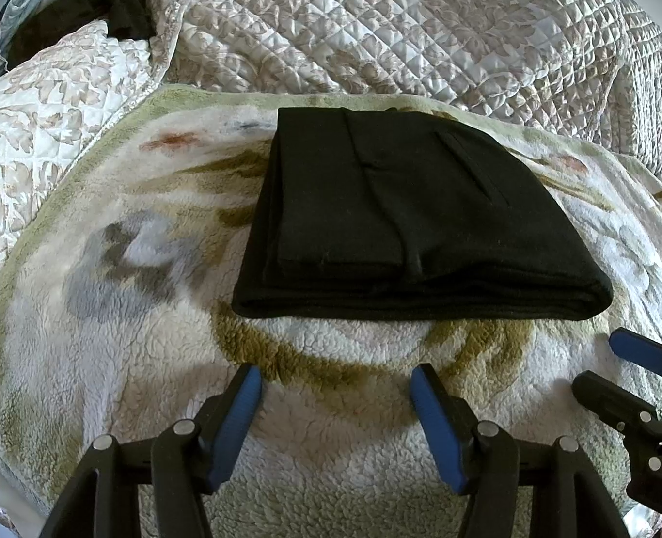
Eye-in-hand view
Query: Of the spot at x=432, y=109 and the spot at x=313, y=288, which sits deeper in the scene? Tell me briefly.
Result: The spot at x=432, y=109 is more distant.
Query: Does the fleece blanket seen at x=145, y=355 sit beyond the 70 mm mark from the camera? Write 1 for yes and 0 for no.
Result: 1
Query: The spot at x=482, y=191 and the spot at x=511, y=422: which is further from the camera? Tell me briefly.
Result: The spot at x=482, y=191 lies farther out.
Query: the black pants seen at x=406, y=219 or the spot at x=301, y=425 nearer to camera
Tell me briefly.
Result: The spot at x=301, y=425 is closest.
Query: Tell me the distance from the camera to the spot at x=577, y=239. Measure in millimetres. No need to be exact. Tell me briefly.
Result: Around 137 mm.
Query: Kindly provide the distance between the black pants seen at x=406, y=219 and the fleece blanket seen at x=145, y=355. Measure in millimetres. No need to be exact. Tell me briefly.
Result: They're about 133 mm apart.
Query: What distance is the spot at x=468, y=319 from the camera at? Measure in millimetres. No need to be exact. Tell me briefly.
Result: Around 130 mm.
